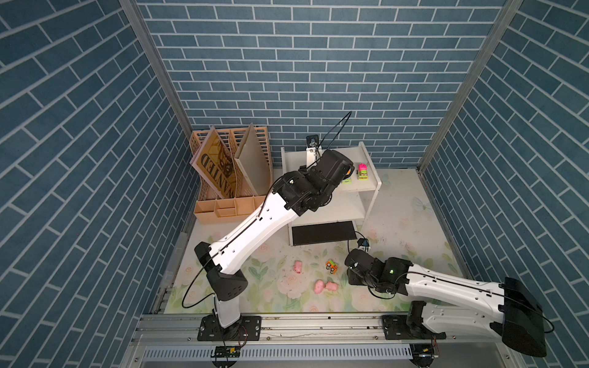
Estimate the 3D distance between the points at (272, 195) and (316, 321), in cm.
57.1
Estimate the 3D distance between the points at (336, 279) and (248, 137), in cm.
66.2
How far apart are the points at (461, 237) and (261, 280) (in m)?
0.858
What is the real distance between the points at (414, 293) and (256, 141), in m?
0.853
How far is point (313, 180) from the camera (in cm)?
49.0
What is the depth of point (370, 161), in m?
0.744
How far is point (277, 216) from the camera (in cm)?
43.5
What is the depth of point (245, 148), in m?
0.888
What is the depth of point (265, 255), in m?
0.928
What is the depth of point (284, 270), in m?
0.884
